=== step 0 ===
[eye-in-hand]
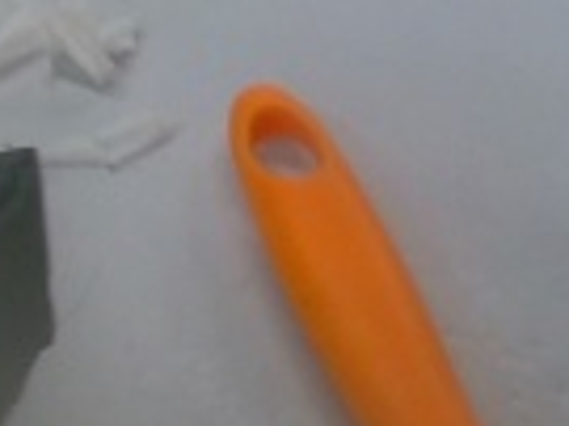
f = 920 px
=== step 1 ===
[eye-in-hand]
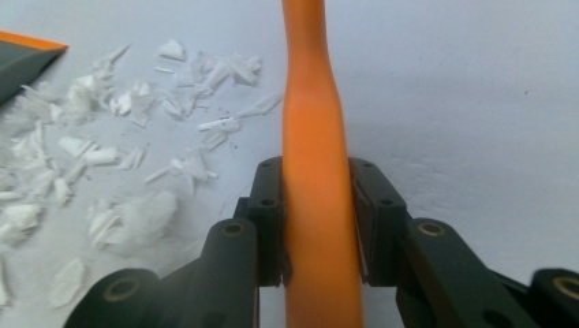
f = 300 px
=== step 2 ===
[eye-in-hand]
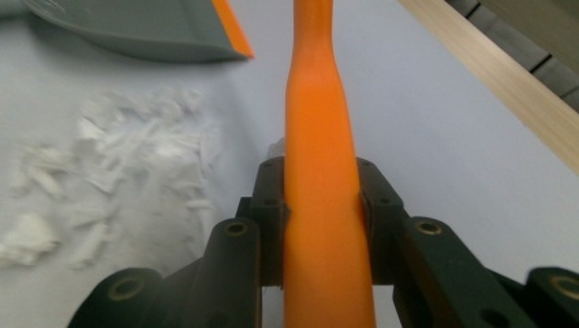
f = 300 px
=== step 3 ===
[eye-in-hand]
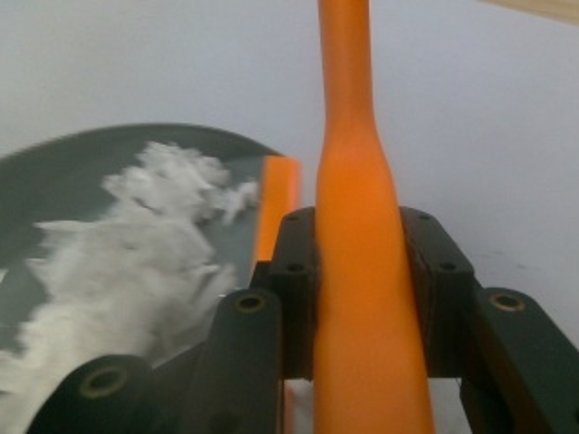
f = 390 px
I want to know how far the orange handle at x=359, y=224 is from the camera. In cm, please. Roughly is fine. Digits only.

9

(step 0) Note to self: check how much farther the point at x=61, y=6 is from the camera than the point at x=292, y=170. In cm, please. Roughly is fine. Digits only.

5

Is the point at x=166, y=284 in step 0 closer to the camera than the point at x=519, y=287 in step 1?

no

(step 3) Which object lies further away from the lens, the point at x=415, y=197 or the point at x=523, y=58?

point at x=523, y=58

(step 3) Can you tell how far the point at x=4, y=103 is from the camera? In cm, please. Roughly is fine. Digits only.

27

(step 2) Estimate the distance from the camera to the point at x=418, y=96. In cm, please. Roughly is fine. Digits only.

24

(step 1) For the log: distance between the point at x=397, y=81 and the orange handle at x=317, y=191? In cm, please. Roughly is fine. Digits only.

15

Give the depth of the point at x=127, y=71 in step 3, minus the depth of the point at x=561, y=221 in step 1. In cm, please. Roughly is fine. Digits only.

13

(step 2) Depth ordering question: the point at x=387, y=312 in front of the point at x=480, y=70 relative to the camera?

yes

